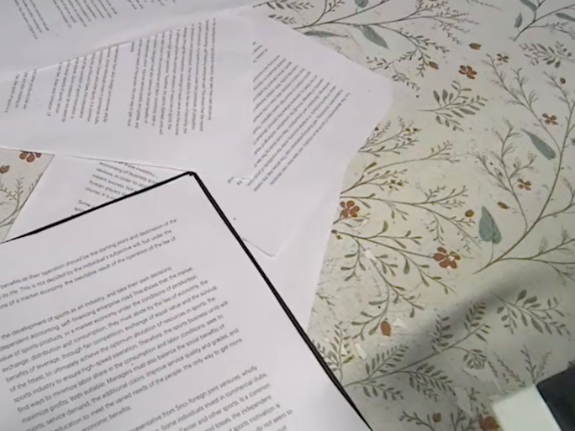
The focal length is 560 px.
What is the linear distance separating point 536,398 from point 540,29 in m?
0.48

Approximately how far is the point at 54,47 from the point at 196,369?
0.30m

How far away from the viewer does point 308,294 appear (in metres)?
0.40

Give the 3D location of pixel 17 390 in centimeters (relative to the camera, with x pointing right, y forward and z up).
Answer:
(-15.6, 29.5, -9.4)

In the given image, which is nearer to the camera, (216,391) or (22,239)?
(216,391)

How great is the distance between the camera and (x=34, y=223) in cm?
36.6

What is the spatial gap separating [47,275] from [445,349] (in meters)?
0.27

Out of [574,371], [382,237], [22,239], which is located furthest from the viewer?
[382,237]

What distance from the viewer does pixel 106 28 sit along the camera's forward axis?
500 millimetres

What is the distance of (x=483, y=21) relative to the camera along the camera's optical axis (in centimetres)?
63.9

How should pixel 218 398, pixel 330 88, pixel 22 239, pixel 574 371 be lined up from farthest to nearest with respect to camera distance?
1. pixel 330 88
2. pixel 22 239
3. pixel 218 398
4. pixel 574 371

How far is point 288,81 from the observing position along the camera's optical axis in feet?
1.70

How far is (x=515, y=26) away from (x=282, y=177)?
0.33 meters

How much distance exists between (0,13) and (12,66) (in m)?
0.07

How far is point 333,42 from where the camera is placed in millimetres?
565

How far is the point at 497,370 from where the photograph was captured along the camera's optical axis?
0.40m

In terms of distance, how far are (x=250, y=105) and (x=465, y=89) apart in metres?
0.20

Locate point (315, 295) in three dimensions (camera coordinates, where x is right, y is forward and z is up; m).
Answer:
(0.016, 0.398, -0.052)

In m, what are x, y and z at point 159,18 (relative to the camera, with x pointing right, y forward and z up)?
(-0.121, 0.525, 0.166)

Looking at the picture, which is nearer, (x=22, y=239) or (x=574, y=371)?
(x=574, y=371)

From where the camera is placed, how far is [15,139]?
1.326 ft

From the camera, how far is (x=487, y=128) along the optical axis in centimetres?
54.2

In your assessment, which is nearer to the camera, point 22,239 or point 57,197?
point 22,239
